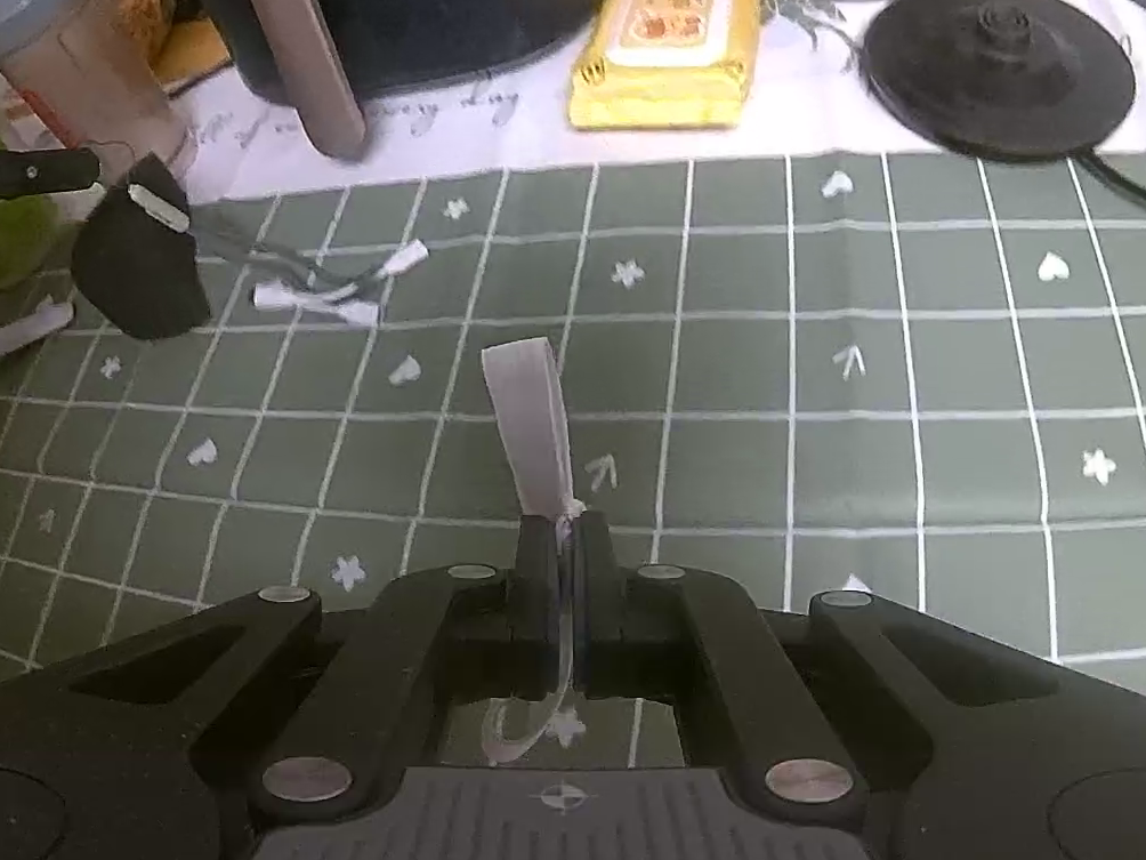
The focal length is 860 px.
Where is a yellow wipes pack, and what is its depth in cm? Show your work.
Pixel: (671, 51)
Endpoints: (586, 48), (757, 48)
Apparent size = 757 - 586 = 171 px
Actual size ≈ 8.9 cm
Depth = focal length · actual size / apparent size = 860 · 8.9 / 171 = 44.8 cm
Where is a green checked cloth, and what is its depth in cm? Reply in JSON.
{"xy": [802, 360], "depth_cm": 33.5}
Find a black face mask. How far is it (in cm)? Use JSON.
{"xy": [140, 268], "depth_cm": 41.3}
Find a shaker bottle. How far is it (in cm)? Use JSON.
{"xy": [61, 51], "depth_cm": 42.6}
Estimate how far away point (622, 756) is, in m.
0.263
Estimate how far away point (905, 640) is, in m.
0.080
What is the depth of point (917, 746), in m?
0.062
